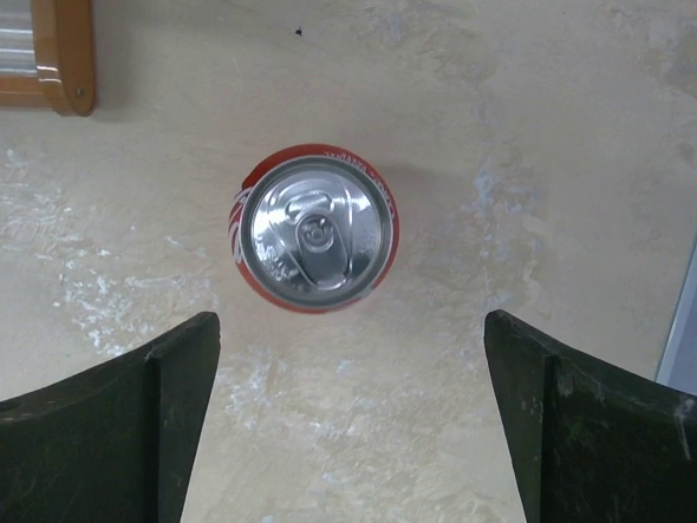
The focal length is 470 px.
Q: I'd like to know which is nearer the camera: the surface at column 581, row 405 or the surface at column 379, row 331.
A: the surface at column 581, row 405
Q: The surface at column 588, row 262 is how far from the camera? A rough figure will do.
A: 12 inches
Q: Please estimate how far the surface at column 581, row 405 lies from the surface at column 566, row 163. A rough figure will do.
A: 10 inches
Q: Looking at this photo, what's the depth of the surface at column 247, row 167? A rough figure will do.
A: 11 inches
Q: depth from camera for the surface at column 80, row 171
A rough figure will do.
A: 10 inches
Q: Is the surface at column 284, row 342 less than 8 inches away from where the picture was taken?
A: no
